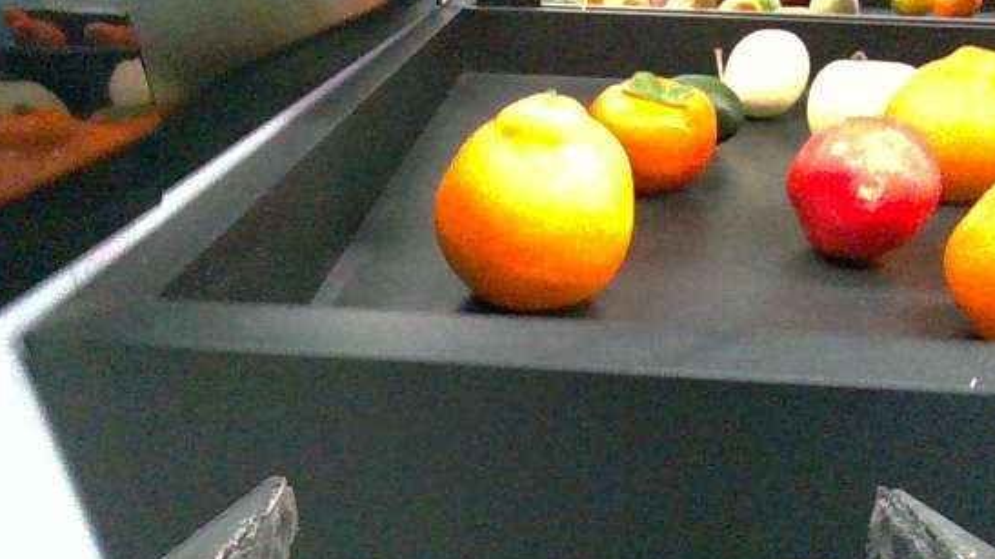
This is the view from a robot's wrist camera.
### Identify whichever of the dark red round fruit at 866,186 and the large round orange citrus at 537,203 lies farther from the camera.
the dark red round fruit

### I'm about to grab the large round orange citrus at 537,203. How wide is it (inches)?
3.5 in

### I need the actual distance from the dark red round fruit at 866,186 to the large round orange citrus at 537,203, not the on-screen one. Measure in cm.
17.8 cm

